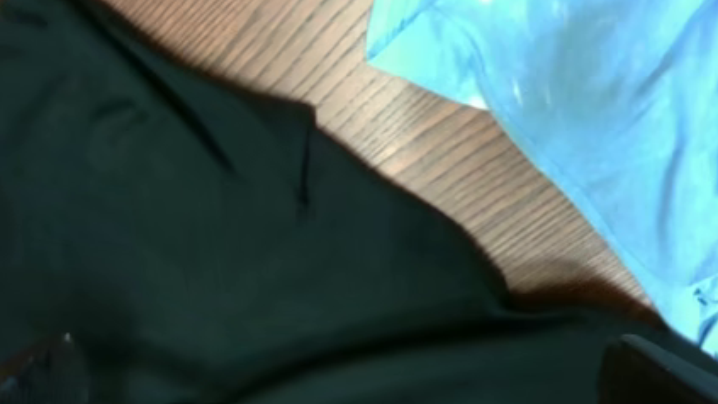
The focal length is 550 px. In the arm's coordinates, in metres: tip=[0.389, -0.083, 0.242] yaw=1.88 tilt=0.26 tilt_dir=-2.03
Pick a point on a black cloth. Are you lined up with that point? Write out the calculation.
Black cloth: pixel (163, 224)
Spot straight below the gripper: (423, 120)
Offset right in the image ≈ -0.179 m
Offset up in the image ≈ -0.081 m
Image right, in the arm's axes = (cos(yaw), sin(yaw)) = (cos(1.88), sin(1.88)) = (-0.304, 0.953)
Image up, in the arm's axes = (-sin(yaw), cos(yaw)) = (-0.953, -0.304)
Move = offset right × image right + offset up × image up = -0.179 × (-0.304, 0.953) + (-0.081) × (-0.953, -0.304) = (0.132, -0.146) m
New position = tip + move = (0.389, -0.083) + (0.132, -0.146) = (0.521, -0.229) m
Length of the move = √(0.132² + (-0.146)²) = 0.197 m
Lined up (within 0.02 m)? 0.197 ≥ 0.02, so no
